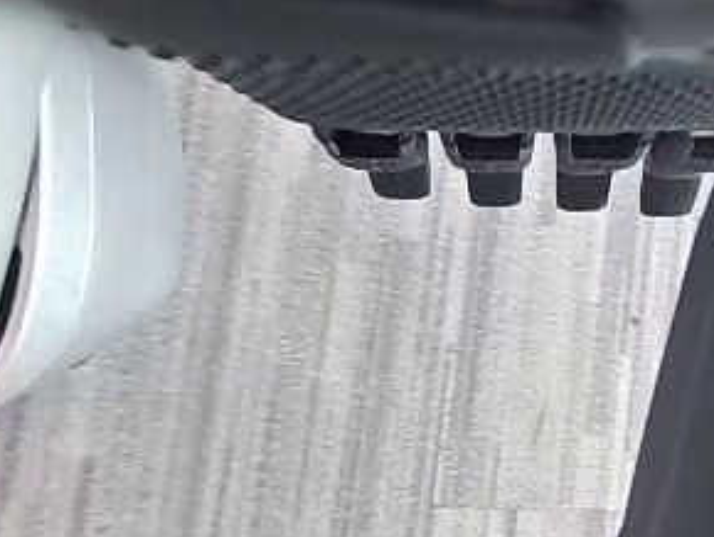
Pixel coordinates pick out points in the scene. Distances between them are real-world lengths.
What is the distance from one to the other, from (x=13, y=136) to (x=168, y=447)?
0.539 metres

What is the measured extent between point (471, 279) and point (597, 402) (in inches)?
8.29

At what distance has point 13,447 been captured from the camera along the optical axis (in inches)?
23.44

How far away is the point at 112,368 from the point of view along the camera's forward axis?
2.027 ft

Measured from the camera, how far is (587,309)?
771 mm

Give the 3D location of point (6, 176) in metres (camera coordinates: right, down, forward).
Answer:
(-0.049, -0.013, 0.124)

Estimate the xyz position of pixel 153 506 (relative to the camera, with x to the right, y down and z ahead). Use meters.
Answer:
(-0.153, 0.187, 0.622)

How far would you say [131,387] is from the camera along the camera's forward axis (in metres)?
0.622

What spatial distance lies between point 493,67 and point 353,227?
617mm

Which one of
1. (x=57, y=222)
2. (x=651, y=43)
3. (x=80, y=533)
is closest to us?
(x=651, y=43)

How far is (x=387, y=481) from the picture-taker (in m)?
0.685

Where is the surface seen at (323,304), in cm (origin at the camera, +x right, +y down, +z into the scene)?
(-2.7, 3.2, 67.3)

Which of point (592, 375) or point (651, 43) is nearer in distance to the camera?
point (651, 43)

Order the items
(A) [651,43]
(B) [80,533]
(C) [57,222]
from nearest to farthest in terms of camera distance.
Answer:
(A) [651,43]
(C) [57,222]
(B) [80,533]

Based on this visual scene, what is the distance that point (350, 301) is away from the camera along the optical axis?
68.1 centimetres

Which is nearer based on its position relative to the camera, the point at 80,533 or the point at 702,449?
the point at 702,449

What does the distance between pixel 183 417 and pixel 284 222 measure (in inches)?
6.99

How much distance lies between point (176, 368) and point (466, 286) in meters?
0.266

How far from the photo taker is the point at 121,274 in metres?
0.190

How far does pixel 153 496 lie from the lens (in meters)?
0.623

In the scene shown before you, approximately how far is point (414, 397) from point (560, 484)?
0.200 m

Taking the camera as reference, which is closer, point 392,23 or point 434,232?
point 392,23

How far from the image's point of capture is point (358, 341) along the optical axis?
0.681 metres
